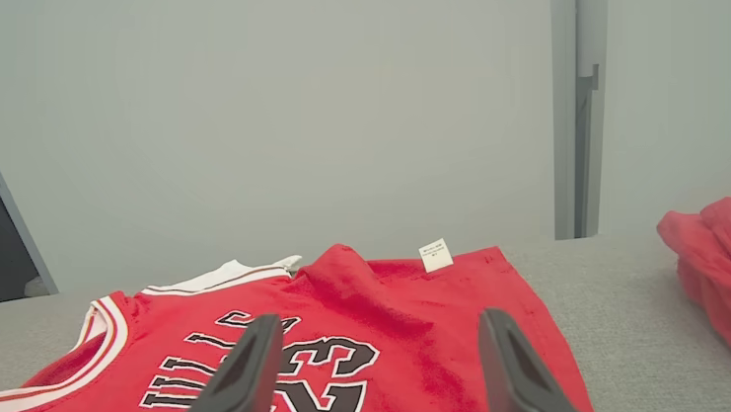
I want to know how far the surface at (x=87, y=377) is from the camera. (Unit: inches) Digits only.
13.5
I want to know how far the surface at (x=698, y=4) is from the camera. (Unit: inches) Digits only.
26.0
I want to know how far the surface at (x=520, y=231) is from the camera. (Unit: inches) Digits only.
30.1
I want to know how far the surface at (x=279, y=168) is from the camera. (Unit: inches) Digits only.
31.3
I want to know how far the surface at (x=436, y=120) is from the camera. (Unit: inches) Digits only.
29.4
